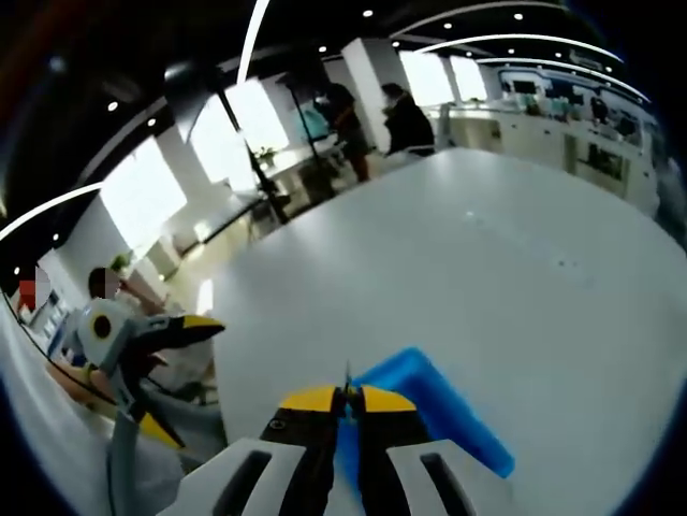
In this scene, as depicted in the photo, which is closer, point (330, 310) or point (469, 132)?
point (330, 310)

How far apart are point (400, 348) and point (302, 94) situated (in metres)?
1.866

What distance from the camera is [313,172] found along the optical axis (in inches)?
97.72

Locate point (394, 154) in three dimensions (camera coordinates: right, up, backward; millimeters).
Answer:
(388, 966, -1623)

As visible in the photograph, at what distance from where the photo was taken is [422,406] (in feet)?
0.691

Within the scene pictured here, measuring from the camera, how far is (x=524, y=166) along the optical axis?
568 millimetres

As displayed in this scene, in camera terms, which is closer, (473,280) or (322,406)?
(322,406)

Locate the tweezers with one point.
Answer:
(347,380)

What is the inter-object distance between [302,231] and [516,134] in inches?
94.12

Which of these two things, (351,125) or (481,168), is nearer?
(481,168)

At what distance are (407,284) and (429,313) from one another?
0.233 ft

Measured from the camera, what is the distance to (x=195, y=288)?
7.693 ft

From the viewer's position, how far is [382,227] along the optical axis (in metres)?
0.515

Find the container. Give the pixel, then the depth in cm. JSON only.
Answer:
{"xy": [436, 405], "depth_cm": 20.5}

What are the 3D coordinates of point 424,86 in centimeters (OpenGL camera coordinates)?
(155.9, 374.3, -318.0)

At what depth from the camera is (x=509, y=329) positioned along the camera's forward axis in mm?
238

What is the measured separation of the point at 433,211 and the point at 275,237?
46.4 centimetres

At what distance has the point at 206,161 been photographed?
9.858 feet

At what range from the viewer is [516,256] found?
31.9 cm
